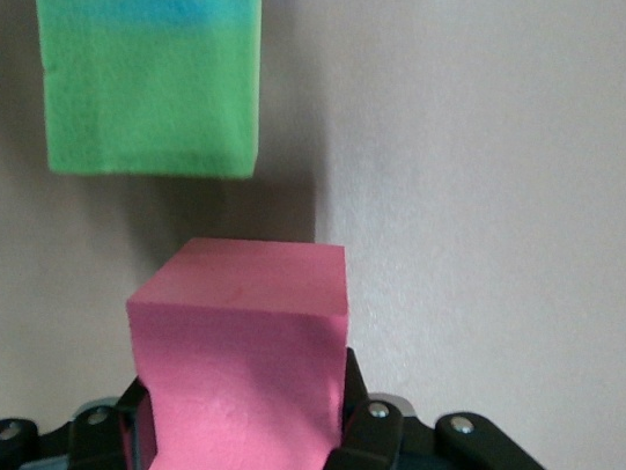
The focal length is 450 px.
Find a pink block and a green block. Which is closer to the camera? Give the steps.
Pink block: pixel (240, 322), depth ≈ 11.2 cm
Green block: pixel (149, 44), depth ≈ 13.8 cm
Comparison: 11.2 < 13.8
Closer: pink block
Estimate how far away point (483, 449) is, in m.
0.096
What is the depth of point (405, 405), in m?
0.123
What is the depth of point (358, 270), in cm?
20.4
